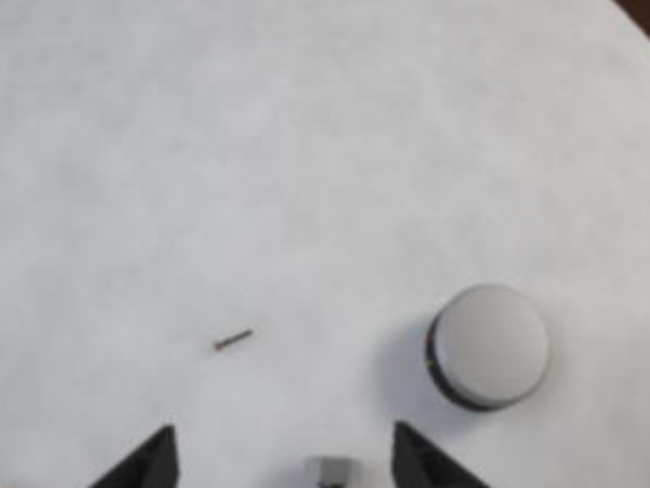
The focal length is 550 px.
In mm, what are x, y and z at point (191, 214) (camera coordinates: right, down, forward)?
(-101, -22, 403)

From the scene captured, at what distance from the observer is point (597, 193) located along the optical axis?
448mm

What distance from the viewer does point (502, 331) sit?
1.146ft

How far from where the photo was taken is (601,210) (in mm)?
440

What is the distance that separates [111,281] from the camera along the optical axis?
37.5 centimetres

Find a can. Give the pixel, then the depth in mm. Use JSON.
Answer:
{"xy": [486, 348], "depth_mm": 343}

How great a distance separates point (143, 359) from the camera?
0.35 meters

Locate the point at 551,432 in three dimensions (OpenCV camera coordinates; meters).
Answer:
(0.166, 0.135, 0.357)

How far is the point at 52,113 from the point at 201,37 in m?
0.15

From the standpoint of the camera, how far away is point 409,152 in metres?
0.44

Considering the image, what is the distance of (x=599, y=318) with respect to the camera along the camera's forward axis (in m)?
0.40

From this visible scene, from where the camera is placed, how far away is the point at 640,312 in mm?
403
